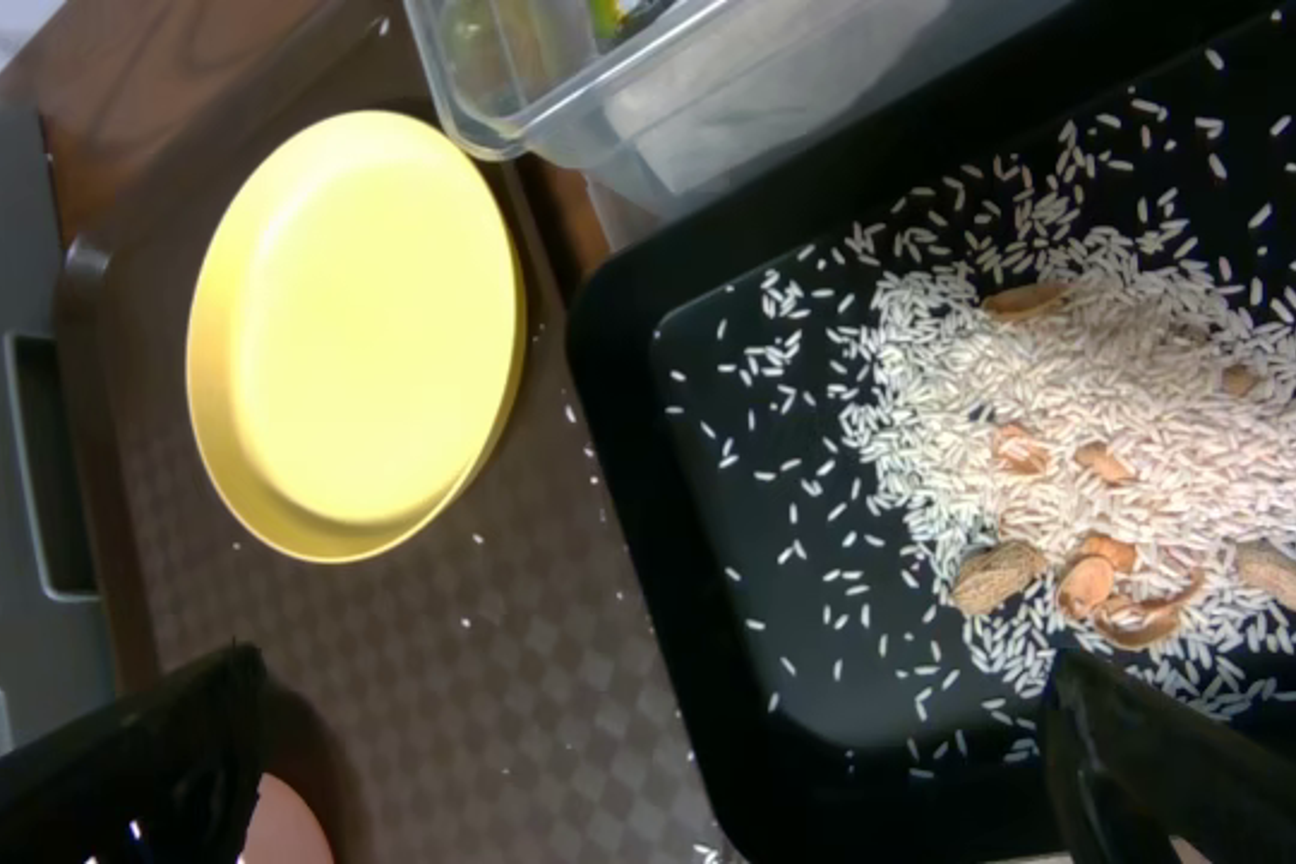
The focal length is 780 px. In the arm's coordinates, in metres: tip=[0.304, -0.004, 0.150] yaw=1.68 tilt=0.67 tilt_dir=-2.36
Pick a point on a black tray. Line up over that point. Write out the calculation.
Black tray: at (822, 800)
Spot straight below the gripper: (880, 582)
Gap right in the image: about -0.018 m
Gap up in the image: about -0.067 m
Image right, in the arm's axes = (cos(yaw), sin(yaw)) = (cos(1.68), sin(1.68)) = (-0.109, 0.994)
Image up, in the arm's axes = (-sin(yaw), cos(yaw)) = (-0.994, -0.109)
Move = gap right * image right + gap up * image up = -0.018 * (-0.109, 0.994) + (-0.067) * (-0.994, -0.109) = (0.069, -0.011) m
Goal = tip + move = (0.304, -0.004) + (0.069, -0.011) = (0.373, -0.015) m
Distance to move = sqrt(0.069^2 + (-0.011)^2) = 0.070 m
Lined up before the move (within 0.02 m)? 0.070 >= 0.02, so no
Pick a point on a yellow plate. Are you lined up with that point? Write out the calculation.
Yellow plate: at (356, 320)
Spot straight below the gripper: (880, 582)
Gap right in the image: about -0.213 m
Gap up in the image: about 0.099 m
Image right, in the arm's axes = (cos(yaw), sin(yaw)) = (cos(1.68), sin(1.68)) = (-0.109, 0.994)
Image up, in the arm's axes = (-sin(yaw), cos(yaw)) = (-0.994, -0.109)
Move = gap right * image right + gap up * image up = -0.213 * (-0.109, 0.994) + 0.099 * (-0.994, -0.109) = (-0.075, -0.223) m
Goal = tip + move = (0.304, -0.004) + (-0.075, -0.223) = (0.229, -0.227) m
Distance to move = sqrt((-0.075)^2 + (-0.223)^2) = 0.235 m
Lined up (within 0.02 m)? 0.235 >= 0.02, so no
